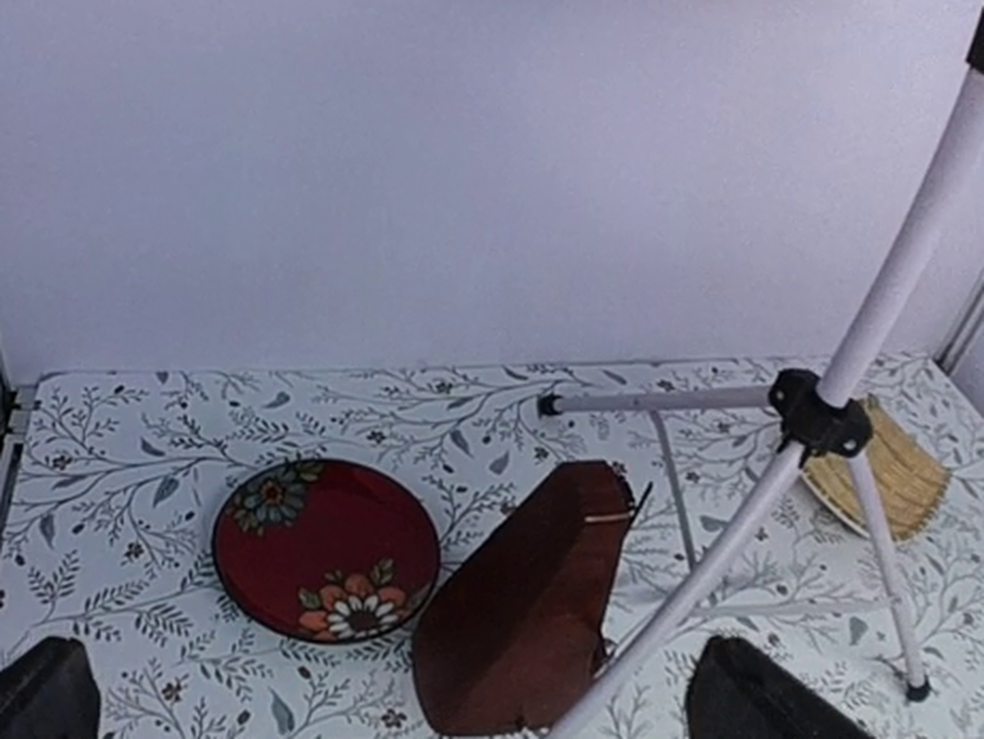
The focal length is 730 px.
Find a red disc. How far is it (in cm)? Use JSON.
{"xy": [322, 546], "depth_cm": 49.8}
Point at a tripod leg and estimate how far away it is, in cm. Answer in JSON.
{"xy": [876, 520], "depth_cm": 34.9}
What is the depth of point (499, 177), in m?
0.572
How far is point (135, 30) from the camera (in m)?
0.449
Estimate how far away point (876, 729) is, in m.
0.403
